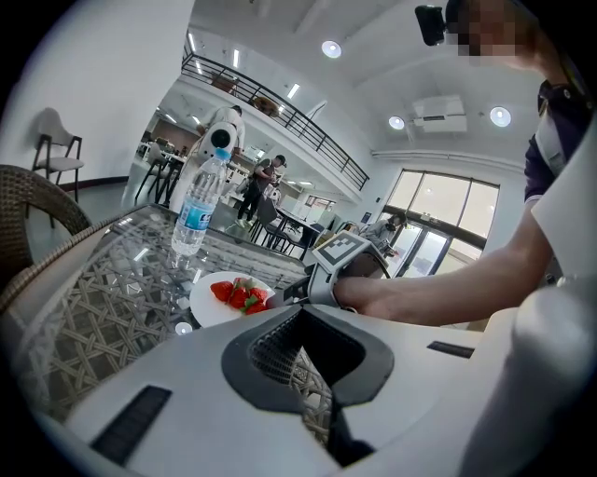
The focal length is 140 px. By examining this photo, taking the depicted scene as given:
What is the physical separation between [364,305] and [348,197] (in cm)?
541.3

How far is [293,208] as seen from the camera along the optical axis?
6.781 ft

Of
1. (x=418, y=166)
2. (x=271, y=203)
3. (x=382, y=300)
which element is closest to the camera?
(x=382, y=300)

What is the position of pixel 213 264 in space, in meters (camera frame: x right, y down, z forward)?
(-0.195, 0.061, 0.290)

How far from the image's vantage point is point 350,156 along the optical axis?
181.80 inches

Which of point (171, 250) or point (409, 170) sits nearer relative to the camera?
point (171, 250)

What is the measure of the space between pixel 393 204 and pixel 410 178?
113.8 cm

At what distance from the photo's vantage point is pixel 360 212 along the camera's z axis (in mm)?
4802

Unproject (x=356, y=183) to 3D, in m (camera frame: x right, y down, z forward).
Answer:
(2.192, -2.030, 4.939)

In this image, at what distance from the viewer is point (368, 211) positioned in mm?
4518

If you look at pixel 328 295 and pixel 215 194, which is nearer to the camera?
pixel 328 295

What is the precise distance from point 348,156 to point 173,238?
208.43 inches

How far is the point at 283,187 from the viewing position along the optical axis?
6821 mm

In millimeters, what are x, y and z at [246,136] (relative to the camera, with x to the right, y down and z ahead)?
(-1686, -3269, 3829)

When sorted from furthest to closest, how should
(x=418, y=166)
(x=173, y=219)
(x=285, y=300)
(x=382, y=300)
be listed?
(x=418, y=166) > (x=173, y=219) > (x=285, y=300) > (x=382, y=300)

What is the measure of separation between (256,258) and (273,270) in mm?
64

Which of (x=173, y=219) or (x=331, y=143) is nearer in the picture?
(x=173, y=219)

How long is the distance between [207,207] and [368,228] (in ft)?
6.120

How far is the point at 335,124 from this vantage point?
4004 mm

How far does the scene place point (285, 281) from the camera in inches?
15.91

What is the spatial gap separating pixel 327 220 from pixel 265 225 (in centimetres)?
407.5

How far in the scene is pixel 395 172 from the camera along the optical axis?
4.100m

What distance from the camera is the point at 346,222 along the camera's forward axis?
16.478ft
